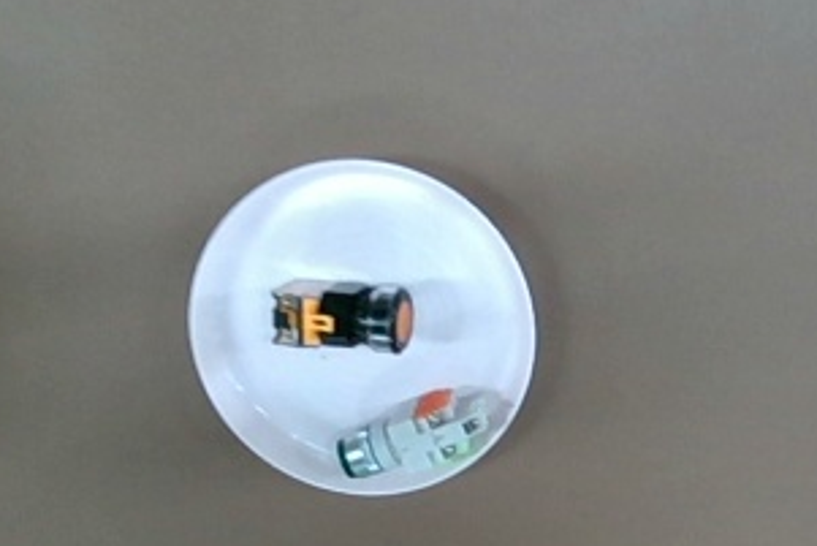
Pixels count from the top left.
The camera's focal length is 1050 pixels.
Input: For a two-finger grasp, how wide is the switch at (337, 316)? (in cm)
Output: 3.5 cm
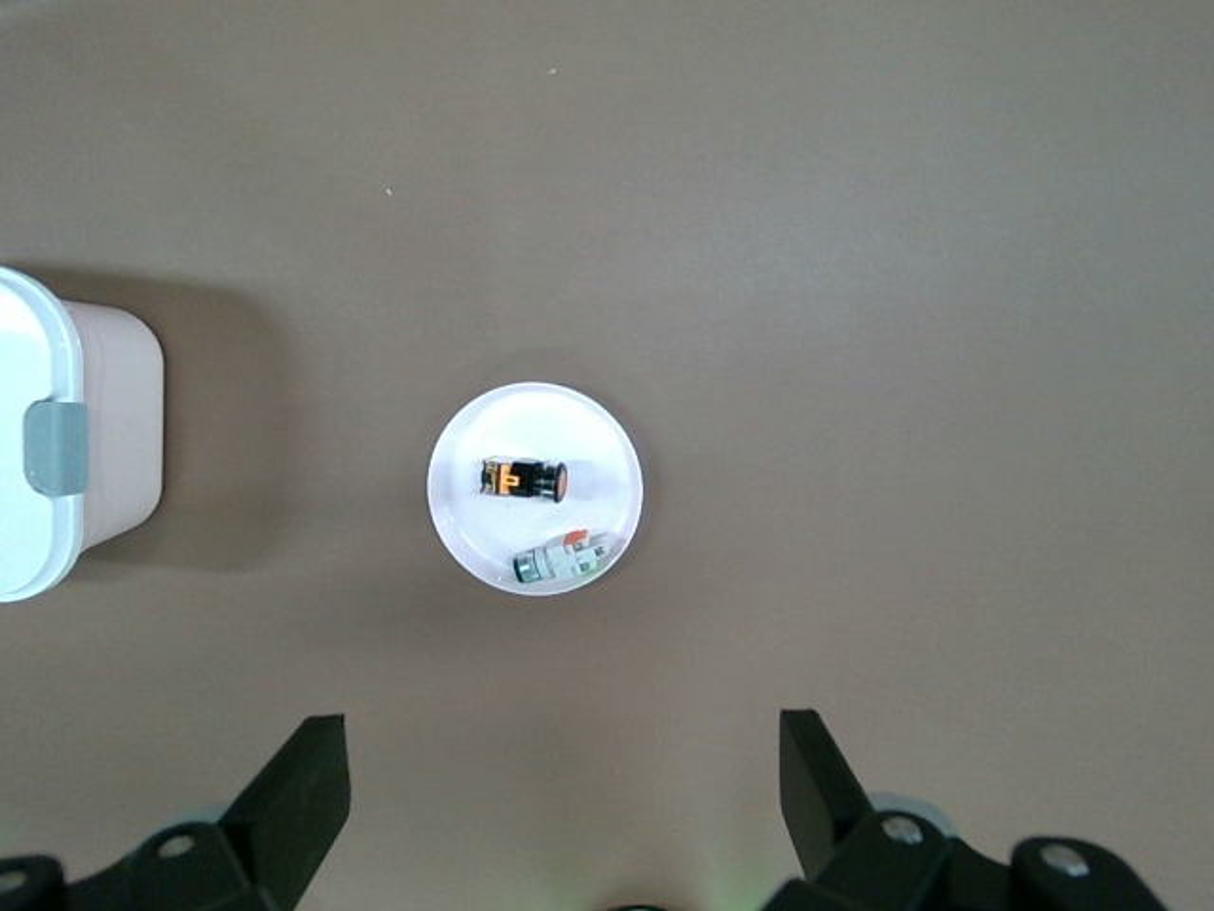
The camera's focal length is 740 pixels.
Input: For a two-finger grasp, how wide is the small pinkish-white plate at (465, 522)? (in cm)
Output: 18.7 cm
